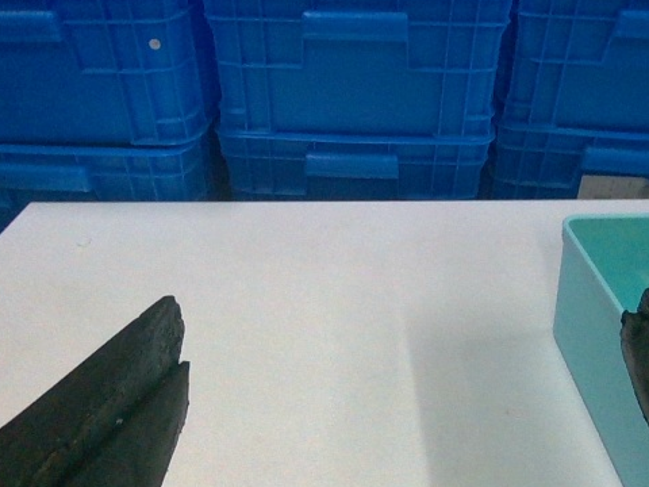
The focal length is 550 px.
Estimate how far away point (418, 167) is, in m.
0.62
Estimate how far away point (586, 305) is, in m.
0.35
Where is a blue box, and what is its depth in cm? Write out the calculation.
Location: (387, 58)
Endpoints: (215, 38), (500, 38)
Span in pixels = 500 - 215 = 285 px
True span ≈ 28.8 cm
Depth = focal length · true span / span in pixels = 550 · 28.8 / 285 = 55.6 cm
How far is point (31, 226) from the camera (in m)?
0.54
